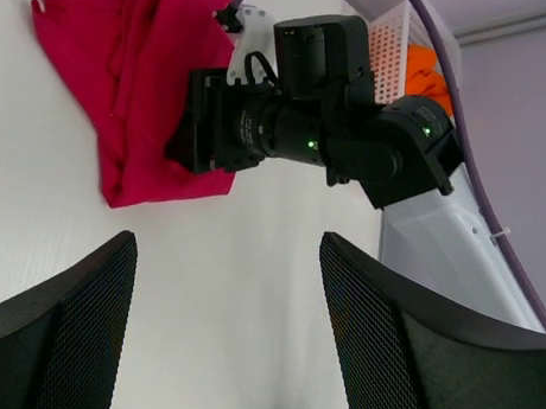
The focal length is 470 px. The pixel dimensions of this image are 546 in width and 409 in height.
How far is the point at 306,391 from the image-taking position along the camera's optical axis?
711mm

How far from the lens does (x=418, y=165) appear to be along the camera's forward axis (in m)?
0.329

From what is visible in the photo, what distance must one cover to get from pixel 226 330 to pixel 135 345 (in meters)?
0.131

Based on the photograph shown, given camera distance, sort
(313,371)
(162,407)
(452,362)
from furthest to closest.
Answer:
(313,371) → (162,407) → (452,362)

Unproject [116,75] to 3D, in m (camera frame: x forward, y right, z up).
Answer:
(0.447, -0.155, 0.128)

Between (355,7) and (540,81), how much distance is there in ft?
1.155

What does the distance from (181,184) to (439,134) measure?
0.902ft

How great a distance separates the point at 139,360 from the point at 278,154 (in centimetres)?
26.7

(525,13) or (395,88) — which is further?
(525,13)

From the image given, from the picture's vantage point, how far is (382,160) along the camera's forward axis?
0.334m

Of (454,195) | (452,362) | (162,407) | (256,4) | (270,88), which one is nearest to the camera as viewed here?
(452,362)

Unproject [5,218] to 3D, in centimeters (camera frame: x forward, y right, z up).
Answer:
(38.5, -23.1, -1.2)

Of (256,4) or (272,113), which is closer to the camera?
(272,113)

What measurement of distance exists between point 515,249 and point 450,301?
83.9 cm

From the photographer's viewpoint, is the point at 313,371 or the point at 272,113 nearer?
the point at 272,113

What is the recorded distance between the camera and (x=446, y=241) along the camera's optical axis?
13.71 inches

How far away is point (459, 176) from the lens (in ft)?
1.149

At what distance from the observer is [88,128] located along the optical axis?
0.443 m

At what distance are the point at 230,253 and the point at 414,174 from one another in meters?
0.311

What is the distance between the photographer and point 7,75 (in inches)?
15.13

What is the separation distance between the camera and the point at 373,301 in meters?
0.102

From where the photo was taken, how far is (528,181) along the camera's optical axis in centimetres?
84.1

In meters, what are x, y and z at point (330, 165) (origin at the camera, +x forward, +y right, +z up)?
(0.374, 0.045, 0.031)
